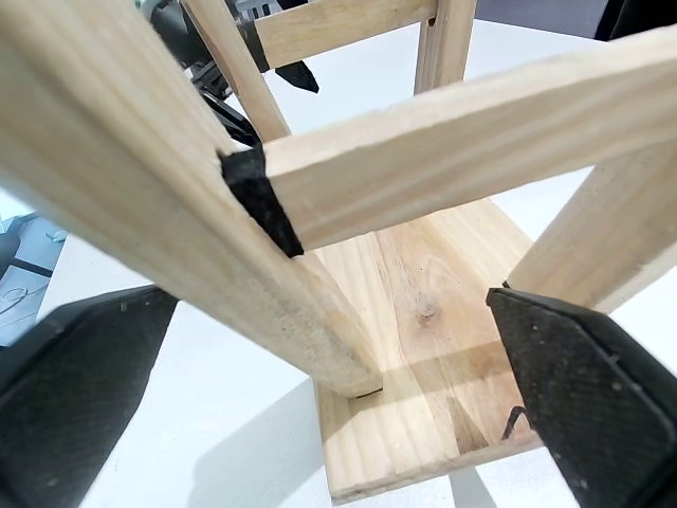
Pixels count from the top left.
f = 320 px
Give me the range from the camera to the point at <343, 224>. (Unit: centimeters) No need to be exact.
I'd estimate 7 cm.
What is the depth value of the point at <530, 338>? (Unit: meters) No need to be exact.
Close to 0.08 m.
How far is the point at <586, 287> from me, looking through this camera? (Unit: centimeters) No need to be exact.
The camera is 12 cm from the point at <586, 287>.
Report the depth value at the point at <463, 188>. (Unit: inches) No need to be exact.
About 3 in.
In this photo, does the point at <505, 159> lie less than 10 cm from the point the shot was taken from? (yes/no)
yes
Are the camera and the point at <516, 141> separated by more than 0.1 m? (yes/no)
no
